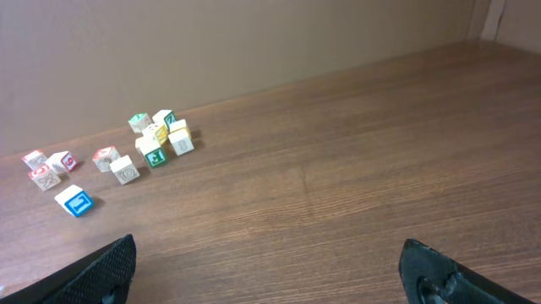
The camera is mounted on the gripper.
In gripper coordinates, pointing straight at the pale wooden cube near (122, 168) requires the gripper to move down.
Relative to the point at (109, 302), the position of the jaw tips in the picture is higher.
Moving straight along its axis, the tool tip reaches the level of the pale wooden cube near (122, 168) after 298 mm.
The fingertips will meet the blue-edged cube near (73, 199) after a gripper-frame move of 275 mm to the left, 149 mm down and 246 mm forward.
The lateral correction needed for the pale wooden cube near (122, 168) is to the left.
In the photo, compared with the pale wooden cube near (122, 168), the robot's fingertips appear lower.
